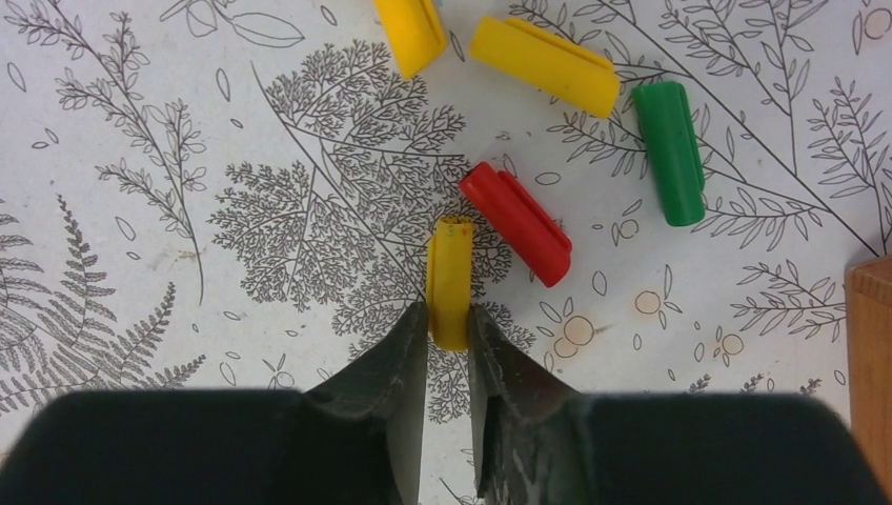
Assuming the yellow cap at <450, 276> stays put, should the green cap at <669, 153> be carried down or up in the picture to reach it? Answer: down
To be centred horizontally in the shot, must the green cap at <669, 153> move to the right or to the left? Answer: left
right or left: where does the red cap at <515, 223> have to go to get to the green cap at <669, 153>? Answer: right
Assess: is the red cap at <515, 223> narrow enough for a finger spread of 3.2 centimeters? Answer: yes
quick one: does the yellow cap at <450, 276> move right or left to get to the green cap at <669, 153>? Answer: right
